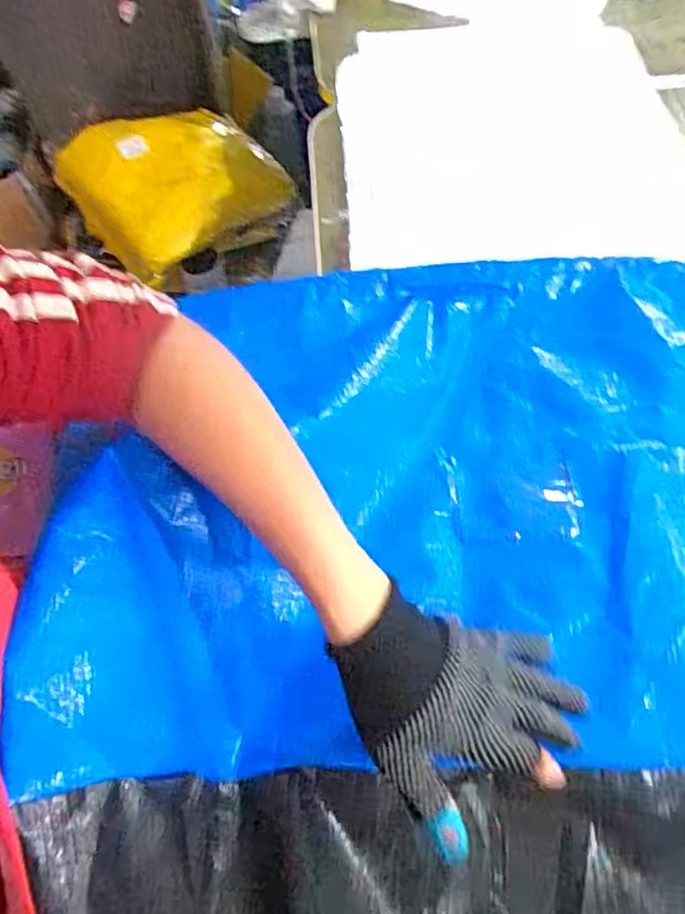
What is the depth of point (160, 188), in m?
0.843
